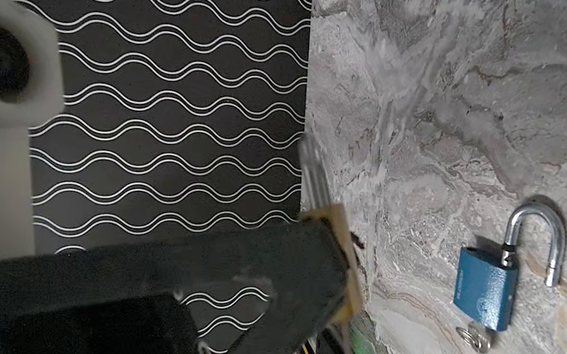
If you measured from the camera, would the spot at pixel [190, 39] or the spot at pixel [260, 332] be closer?
=> spot at pixel [260, 332]
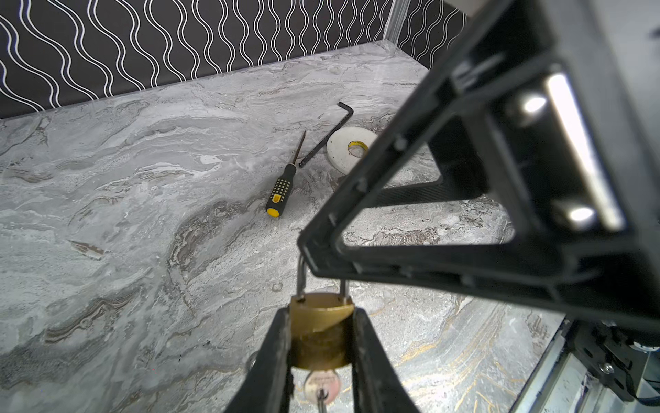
If you measured from the camera, would the spot at pixel [244, 14] or the spot at pixel [63, 277] be closer?
=> spot at pixel [63, 277]
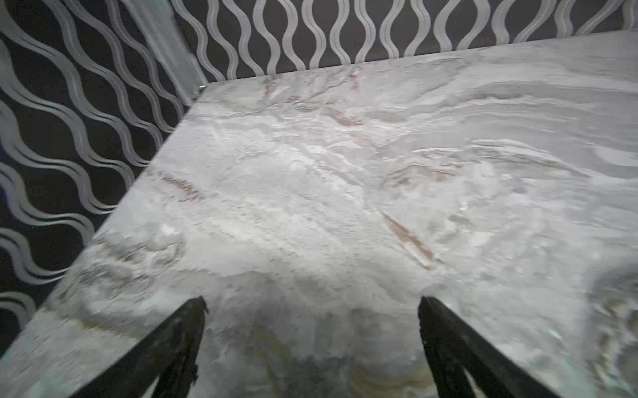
If you measured from the camera, would the spot at pixel [548, 352] or the spot at pixel [198, 196] be closer?
=> spot at pixel [548, 352]
